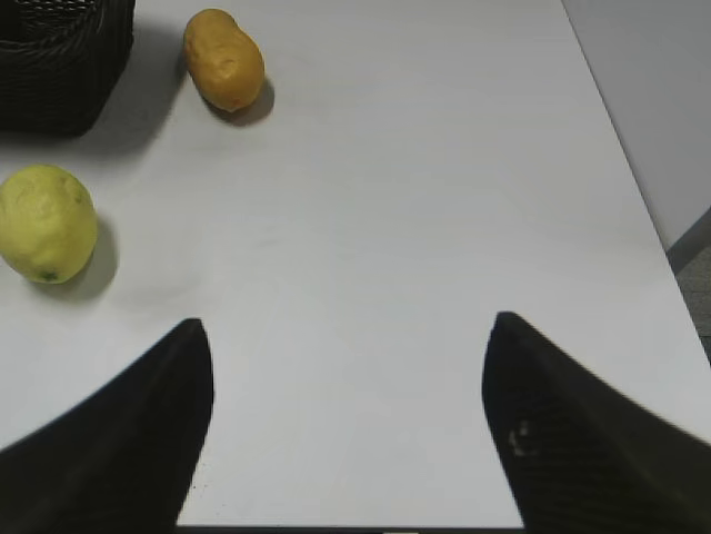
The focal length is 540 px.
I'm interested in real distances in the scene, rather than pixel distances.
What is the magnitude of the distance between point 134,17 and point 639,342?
52.2cm

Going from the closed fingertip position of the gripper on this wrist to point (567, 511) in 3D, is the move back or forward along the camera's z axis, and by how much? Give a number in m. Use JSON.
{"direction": "back", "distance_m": 0.035}

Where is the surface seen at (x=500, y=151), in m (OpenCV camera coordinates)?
(0.116, -0.077, 0.446)

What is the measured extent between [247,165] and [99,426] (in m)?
0.37

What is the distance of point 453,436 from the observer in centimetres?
31.0

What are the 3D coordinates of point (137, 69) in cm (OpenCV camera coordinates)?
(-19.8, -15.9, 49.4)

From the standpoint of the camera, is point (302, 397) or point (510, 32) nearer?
point (302, 397)

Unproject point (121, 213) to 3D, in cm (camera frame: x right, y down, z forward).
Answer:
(-17.2, -2.5, 40.0)

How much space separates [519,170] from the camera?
1.422 ft

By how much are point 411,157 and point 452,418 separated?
0.21m

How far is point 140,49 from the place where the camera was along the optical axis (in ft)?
1.68

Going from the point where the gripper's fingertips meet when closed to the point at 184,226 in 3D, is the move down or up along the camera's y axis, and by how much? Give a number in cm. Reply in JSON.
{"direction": "up", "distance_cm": 4.0}

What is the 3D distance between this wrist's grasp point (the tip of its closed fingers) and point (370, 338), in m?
0.23

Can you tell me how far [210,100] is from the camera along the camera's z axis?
0.45 m

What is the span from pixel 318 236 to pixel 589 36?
34.7cm

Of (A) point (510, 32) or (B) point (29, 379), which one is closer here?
(B) point (29, 379)

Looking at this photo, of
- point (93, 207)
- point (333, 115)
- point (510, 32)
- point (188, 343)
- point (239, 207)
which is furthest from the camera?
point (510, 32)

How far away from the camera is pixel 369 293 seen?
36.6 centimetres

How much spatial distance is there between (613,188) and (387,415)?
255 millimetres

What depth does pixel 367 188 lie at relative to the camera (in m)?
0.42

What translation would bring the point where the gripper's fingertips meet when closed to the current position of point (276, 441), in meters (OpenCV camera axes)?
(-0.045, 0.084, 0.188)

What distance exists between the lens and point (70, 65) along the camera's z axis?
1.250ft

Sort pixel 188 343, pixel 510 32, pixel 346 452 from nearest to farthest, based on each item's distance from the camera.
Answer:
pixel 188 343 → pixel 346 452 → pixel 510 32

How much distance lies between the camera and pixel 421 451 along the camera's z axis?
30.6 centimetres

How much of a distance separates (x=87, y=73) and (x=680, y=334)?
0.45 m

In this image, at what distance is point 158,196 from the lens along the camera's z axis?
1.345ft

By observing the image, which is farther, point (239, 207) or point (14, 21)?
point (14, 21)
